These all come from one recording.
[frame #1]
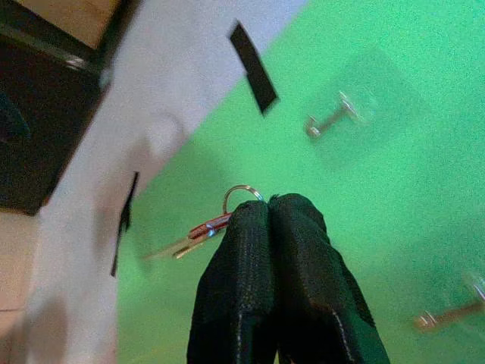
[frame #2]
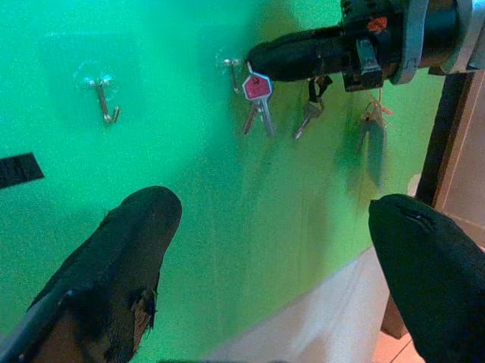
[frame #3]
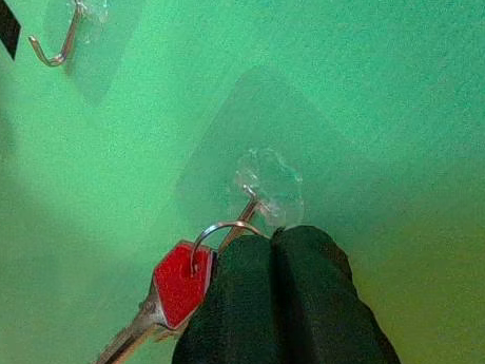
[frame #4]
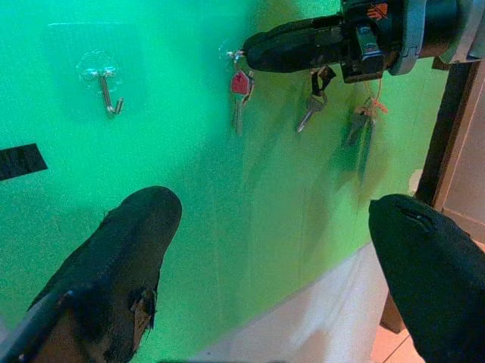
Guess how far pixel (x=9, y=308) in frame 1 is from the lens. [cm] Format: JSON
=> {"result_cm": 65.6}
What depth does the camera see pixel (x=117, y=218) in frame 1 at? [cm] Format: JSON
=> {"result_cm": 36.7}
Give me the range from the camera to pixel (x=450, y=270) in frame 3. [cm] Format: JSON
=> {"result_cm": 8.7}
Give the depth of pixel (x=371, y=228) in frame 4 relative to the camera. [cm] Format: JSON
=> {"result_cm": 9.9}
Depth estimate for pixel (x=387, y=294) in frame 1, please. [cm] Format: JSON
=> {"result_cm": 12.6}
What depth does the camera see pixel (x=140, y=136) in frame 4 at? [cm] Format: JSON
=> {"result_cm": 21.1}
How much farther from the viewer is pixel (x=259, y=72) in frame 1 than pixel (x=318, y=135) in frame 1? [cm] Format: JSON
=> {"result_cm": 5.5}
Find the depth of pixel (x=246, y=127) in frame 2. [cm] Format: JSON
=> {"result_cm": 26.3}
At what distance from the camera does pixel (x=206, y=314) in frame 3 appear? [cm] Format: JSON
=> {"result_cm": 6.8}
